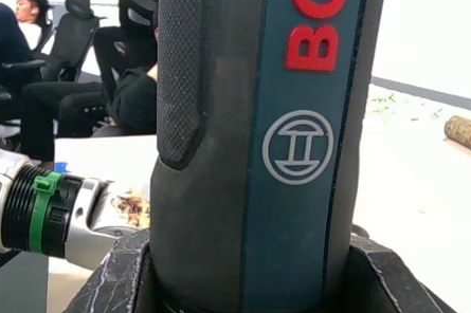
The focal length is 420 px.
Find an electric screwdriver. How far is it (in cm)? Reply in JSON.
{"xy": [261, 91], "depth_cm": 6.0}
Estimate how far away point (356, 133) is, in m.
0.065
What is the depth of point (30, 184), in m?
0.258
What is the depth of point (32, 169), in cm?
26.8
